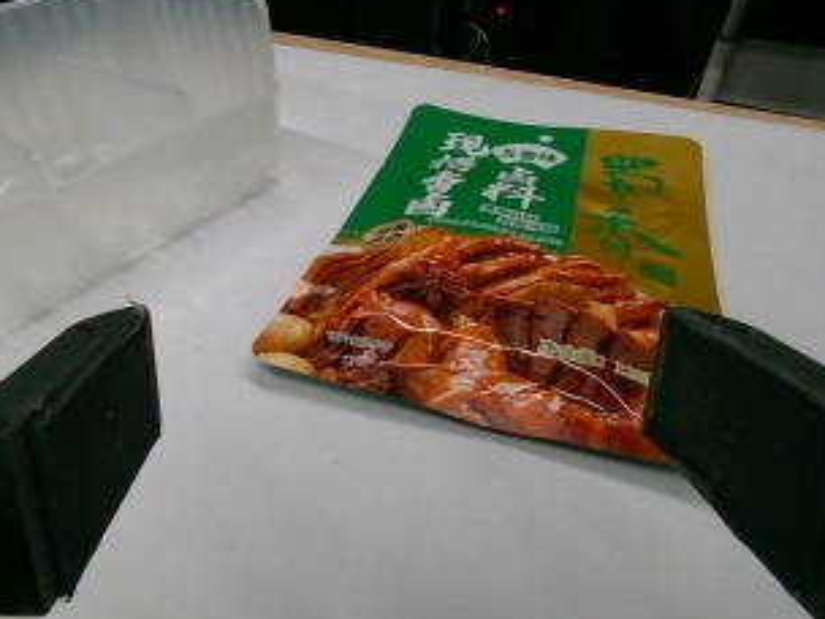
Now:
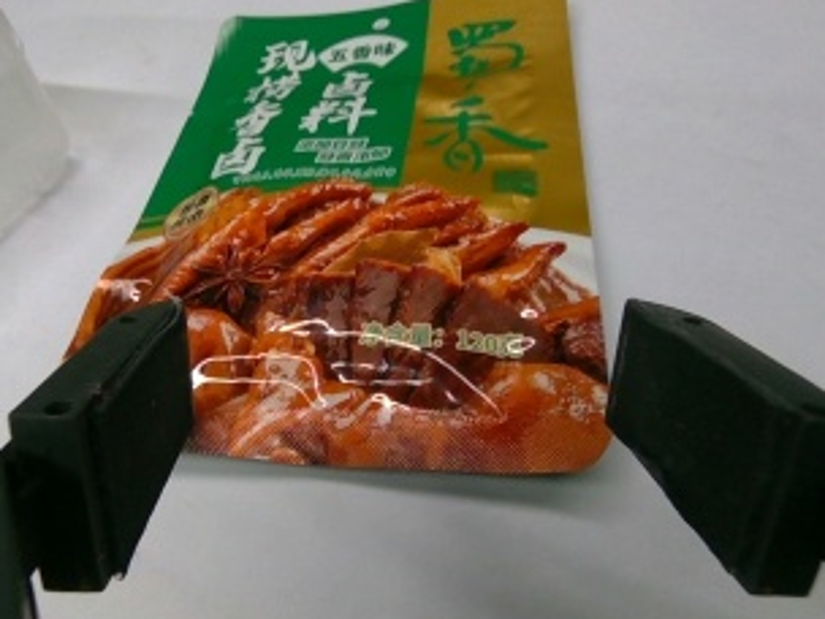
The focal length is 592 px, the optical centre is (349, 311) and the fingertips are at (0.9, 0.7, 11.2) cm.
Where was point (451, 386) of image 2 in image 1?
[608, 397]
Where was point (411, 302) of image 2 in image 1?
[579, 333]
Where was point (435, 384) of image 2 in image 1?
[596, 393]
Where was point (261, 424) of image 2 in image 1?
[452, 391]
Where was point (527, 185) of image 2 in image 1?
[668, 278]
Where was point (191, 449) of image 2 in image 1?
[390, 399]
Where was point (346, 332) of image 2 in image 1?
[526, 342]
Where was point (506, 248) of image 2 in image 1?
[650, 316]
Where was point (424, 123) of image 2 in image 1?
[584, 216]
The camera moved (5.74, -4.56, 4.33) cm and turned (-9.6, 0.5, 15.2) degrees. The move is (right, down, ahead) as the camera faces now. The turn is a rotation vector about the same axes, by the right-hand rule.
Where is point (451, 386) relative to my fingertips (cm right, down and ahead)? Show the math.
Match in image 1: (608, 397)
Lens distortion: small
Corrected for the turn = (608, 397) rotated by (9.6, -0.5, -15.2) degrees = (602, 228)
Parallax in y = 228 - 386 = -158 px
Pixels from centre = 228 - 311 = -83 px
Depth = (focal length * move down - pixels from centre * move ahead) / parallax = (592 * (-4.56) - (-83) * 4.33) / (-158) = (-2699.52 - (-359.39)) / (-158) = -2340.13 / (-158) = 14.8 cm
Right of the camera = (x - centre x) * depth / focal length = (451 - 349) * 14.8 / 592 = 2.6 cm
Down from the camera = (y - centre y) * depth / focal length = (386 - 311) * 14.8 / 592 = 1.9 cm
Offset = (right, down, depth) - fingertips = (2.6, 1.9, 14.8) - (0.9, 0.7, 11.2) = (1.7, 1.2, 3.6) cm
Would the fingertips close on that exact spot? no
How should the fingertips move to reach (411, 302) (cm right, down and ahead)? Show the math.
Match in image 1: (579, 333)
Lens distortion: small
Corrected for the turn = (579, 333) rotated by (9.6, -0.5, -15.2) degrees = (561, 173)
Parallax in x = 561 - 411 = 150 px
Pixels from centre = 561 - 349 = 212 px
Depth = (focal length * move right - pixels from centre * move ahead) / parallax = (592 * 5.74 - 212 * 4.33) / 150 = (3398.08 - 917.96) / 150 = 2480.12 / 150 = 16.5 cm
Right of the camera = (x - centre x) * depth / focal length = (411 - 349) * 16.5 / 592 = 1.7 cm
Down from the camera = (y - centre y) * depth / focal length = (302 - 311) * 16.5 / 592 = -0.3 cm
Offset = (right, down, depth) - fingertips = (1.7, -0.3, 16.5) - (0.9, 0.7, 11.2) = (0.8, -1.0, 5.3) cm
Would the fingertips close on that exact spot? no
